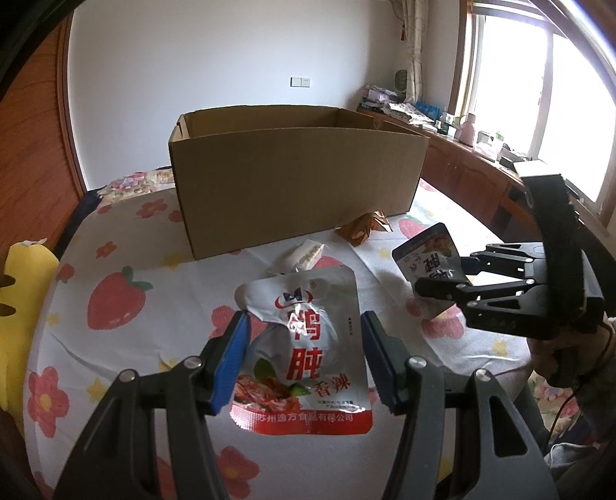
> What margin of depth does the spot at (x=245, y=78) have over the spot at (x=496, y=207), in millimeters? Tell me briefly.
About 398mm further away.
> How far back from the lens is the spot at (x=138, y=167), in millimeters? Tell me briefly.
I'd estimate 1498mm.
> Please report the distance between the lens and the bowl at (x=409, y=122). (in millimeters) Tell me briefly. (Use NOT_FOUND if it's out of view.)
NOT_FOUND
